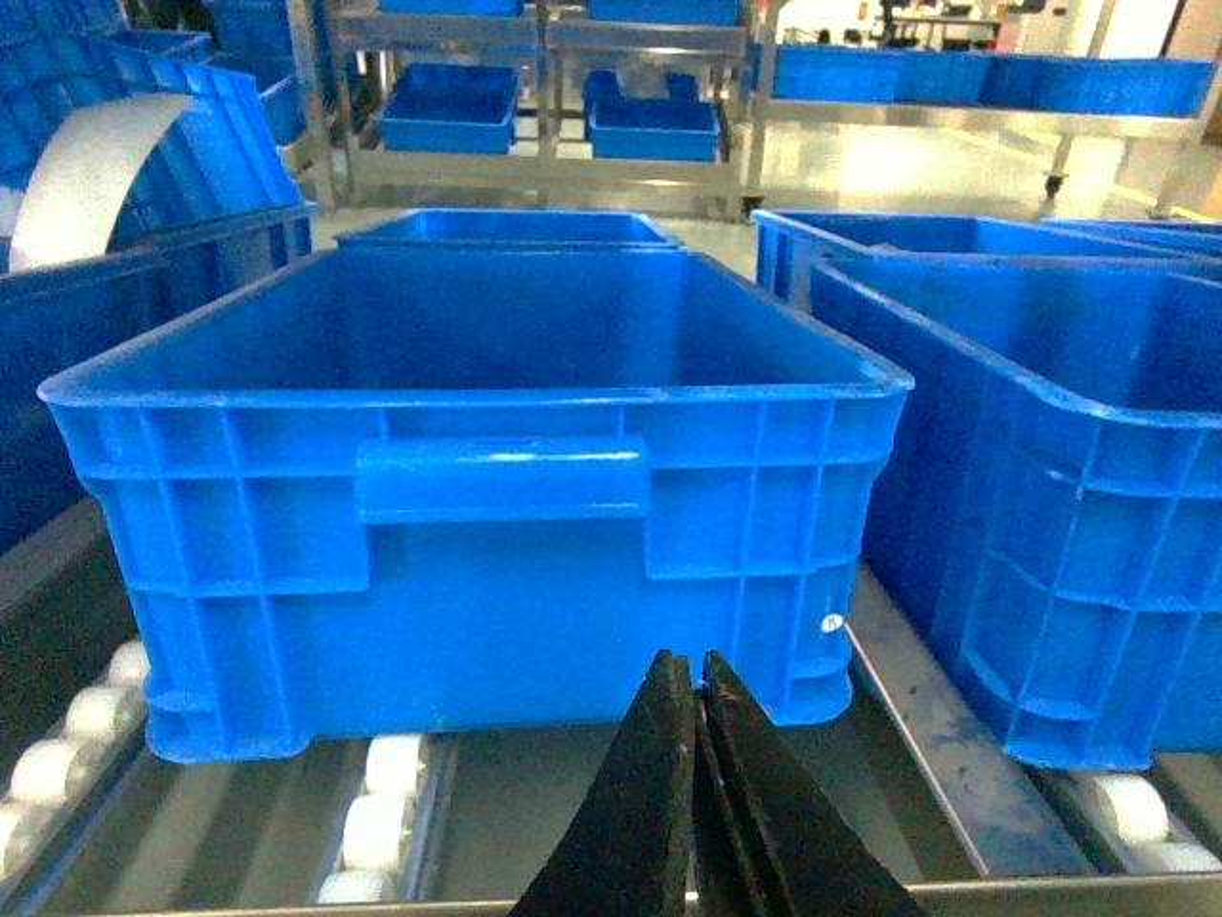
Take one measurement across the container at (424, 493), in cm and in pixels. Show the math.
True span ~ 29.1 cm
Opposite edges: (108, 514), (881, 465)
Span in pixels = sqrt((881 - 108)**2 + (514 - 465)**2) = 775 px
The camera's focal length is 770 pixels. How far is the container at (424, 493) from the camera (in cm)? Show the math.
Distance from the camera = focal length * true span / span in pixels = 770 * 29.1 / 775 = 28.9 cm
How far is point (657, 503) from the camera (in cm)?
29.4
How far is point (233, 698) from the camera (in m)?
0.313
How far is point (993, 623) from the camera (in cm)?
33.9
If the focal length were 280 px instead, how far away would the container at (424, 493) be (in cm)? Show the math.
Distance from the camera = focal length * true span / span in pixels = 280 * 29.1 / 775 = 10.5 cm
